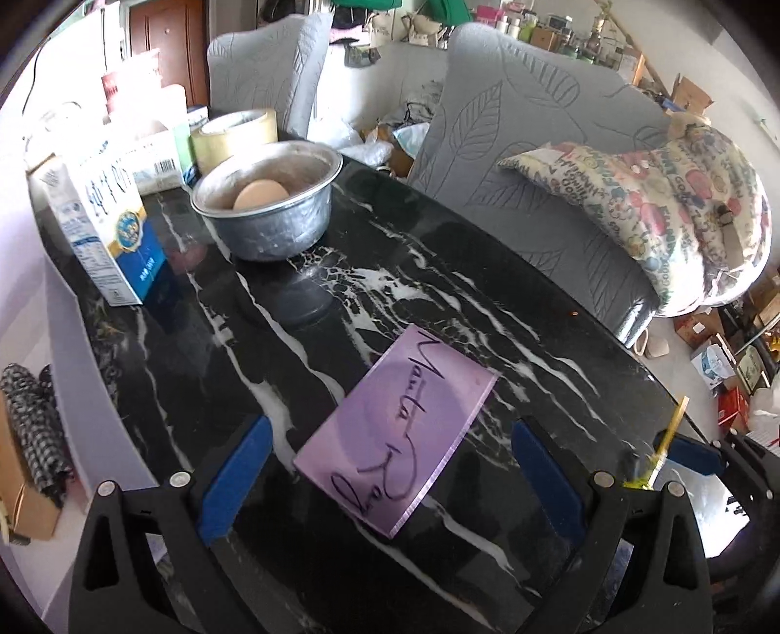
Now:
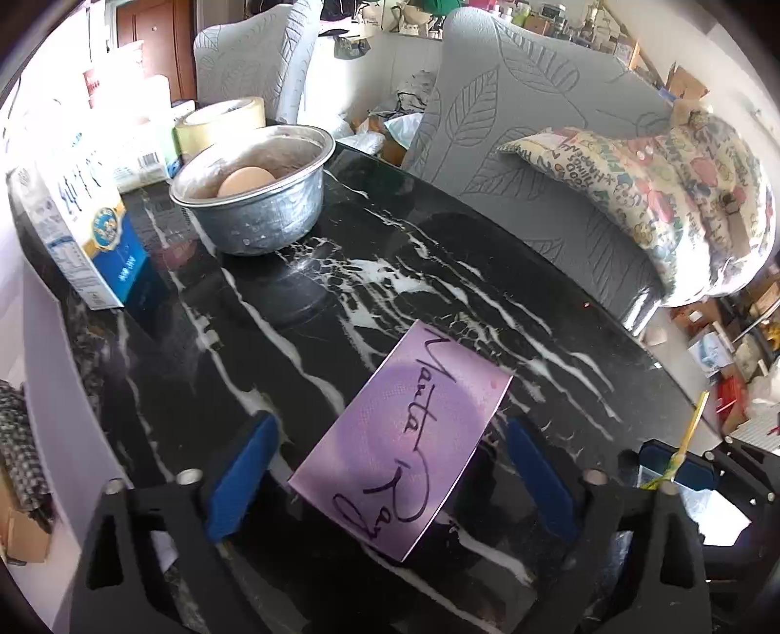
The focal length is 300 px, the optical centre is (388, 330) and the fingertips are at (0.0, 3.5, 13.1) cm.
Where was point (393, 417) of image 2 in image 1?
[387, 408]
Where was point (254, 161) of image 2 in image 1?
[268, 174]
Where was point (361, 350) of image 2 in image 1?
[361, 350]
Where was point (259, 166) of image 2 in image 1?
[272, 179]
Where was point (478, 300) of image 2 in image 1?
[470, 308]
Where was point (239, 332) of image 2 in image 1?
[252, 331]
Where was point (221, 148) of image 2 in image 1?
[236, 161]
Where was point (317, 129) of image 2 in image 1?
[325, 147]
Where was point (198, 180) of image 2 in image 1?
[215, 191]
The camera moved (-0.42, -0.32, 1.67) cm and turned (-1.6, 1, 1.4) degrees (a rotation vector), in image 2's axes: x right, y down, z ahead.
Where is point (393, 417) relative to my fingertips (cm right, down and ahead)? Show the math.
Same point in image 1: (387, 408)
Lens distortion: small
Corrected for the turn = (387, 408) rotated by (1.6, -1, -1.4) degrees = (384, 399)
Disparity in y = 399 - 417 = -18 px
Pixels from centre = 399 - 330 = 69 px
Depth = (focal length * move down - pixels from centre * move ahead) / disparity = (300 * (-0.32) - 69 * 1.67) / (-18) = (-96 - 115.23) / (-18) = -211.23 / (-18) = 11.7 cm
Right of the camera = (x - centre x) * depth / focal length = (393 - 388) * 11.7 / 300 = 0.2 cm
Down from the camera = (y - centre y) * depth / focal length = (417 - 330) * 11.7 / 300 = 3.4 cm
From the fingertips = (right, down, depth) - fingertips = (0.2, 3.4, 11.7) - (0.0, 3.5, 13.1) = (0.2, -0.1, -1.4) cm
Between the fingers? yes
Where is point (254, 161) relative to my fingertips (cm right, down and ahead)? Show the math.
Same point in image 1: (268, 174)
Lens distortion: too large to triangulate
Estimated depth ~ 16.6 cm
Right of the camera ~ -9.2 cm
Down from the camera ~ -11.5 cm
From the fingertips = (right, down, depth) - fingertips = (-9.2, -11.5, 16.6) - (0.0, 3.5, 13.1) = (-9.2, -15.0, 3.5) cm
Between the fingers? no
